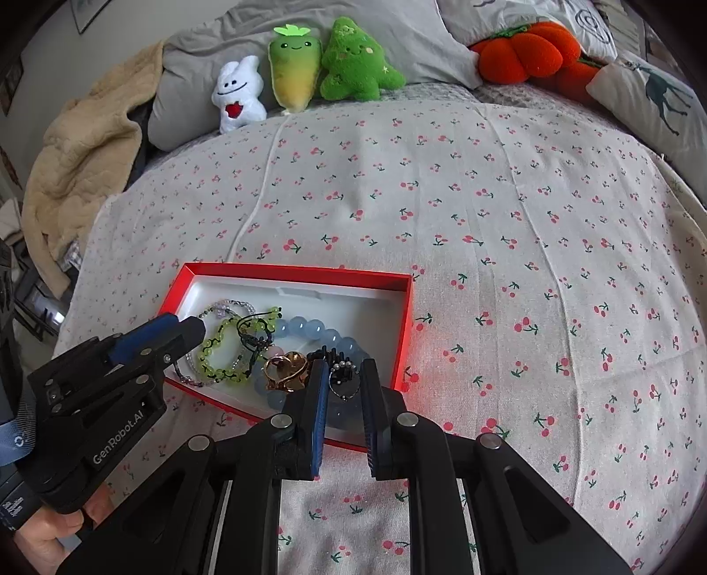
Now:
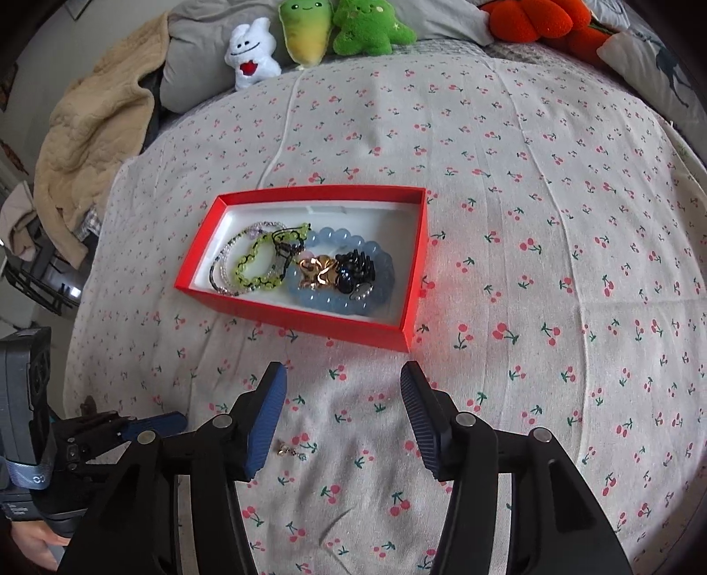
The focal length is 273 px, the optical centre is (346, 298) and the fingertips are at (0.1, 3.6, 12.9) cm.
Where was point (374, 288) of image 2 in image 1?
[349, 394]
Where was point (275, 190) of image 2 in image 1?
[243, 265]
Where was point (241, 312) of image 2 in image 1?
[207, 401]
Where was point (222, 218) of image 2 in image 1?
[190, 287]
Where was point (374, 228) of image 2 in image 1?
[351, 319]
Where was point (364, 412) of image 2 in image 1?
[340, 512]
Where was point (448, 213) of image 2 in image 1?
[435, 292]
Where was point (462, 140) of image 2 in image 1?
[452, 200]
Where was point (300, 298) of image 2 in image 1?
[267, 400]
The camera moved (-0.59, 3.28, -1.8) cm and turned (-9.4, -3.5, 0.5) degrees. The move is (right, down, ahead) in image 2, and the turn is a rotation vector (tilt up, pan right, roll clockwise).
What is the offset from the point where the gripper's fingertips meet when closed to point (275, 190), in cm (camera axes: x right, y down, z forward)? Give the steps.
In image 1: (243, 265)
Lens distortion: too large to triangulate
Estimated depth ~ 19.4 cm
Right of the camera ~ -5.5 cm
Down from the camera ~ -8.4 cm
Offset = (right, down, depth) - fingertips = (-5.5, -8.4, 19.4) - (0.1, 3.6, 12.9) = (-5.6, -12.0, 6.5) cm
If I closed now, would that point be between the fingertips? no
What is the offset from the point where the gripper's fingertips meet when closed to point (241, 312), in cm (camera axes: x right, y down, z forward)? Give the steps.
In image 1: (207, 401)
Lens distortion: too large to triangulate
Estimated depth ~ 19.6 cm
Right of the camera ~ -7.9 cm
Down from the camera ~ 1.0 cm
Offset = (right, down, depth) - fingertips = (-7.9, 1.0, 19.6) - (0.1, 3.6, 12.9) = (-8.0, -2.6, 6.7) cm
If I closed now, would that point be between the fingertips? no
